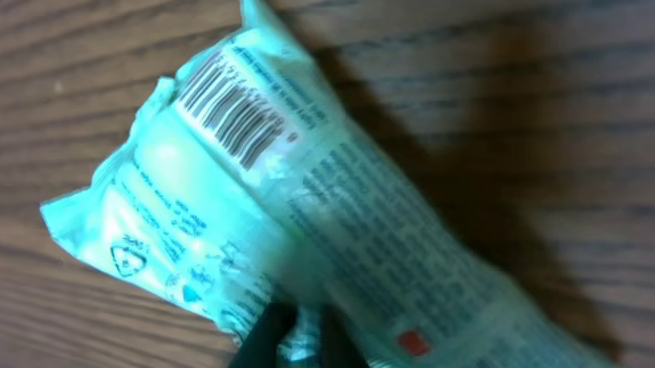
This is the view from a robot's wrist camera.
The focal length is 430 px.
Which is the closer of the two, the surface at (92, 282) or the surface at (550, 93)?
the surface at (550, 93)
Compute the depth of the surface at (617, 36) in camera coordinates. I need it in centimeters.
8.6 centimetres
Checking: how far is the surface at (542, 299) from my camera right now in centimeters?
10.6 centimetres
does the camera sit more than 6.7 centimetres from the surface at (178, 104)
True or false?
true
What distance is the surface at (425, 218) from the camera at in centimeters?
9.2 centimetres
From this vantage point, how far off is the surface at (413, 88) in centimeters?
9.9 centimetres
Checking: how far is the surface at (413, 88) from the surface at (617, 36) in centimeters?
3.9 centimetres
